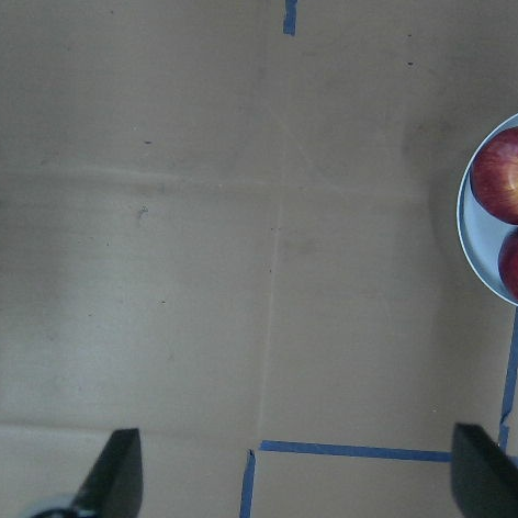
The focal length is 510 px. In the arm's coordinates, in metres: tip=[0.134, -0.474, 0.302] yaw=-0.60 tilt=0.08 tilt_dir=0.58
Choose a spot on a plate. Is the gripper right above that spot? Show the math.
Plate: pixel (473, 243)
Where the gripper would land: (260, 305)
Error right in the image: about 0.192 m
Error up in the image: about 0.053 m
Image right, in the arm's axes = (cos(yaw), sin(yaw)) = (cos(-0.60), sin(-0.60)) = (0.825, -0.565)
Image up, in the arm's axes = (-sin(yaw), cos(yaw)) = (0.565, 0.825)
Move = error right * image right + error up * image up = 0.192 * (0.825, -0.565) + 0.053 * (0.565, 0.825) = (0.188, -0.065) m
Goal = tip + move = (0.134, -0.474) + (0.188, -0.065) = (0.322, -0.539) m
Distance to move = sqrt(0.188^2 + (-0.065)^2) = 0.199 m
Lined up (within 0.02 m)? 0.199 >= 0.02, so no
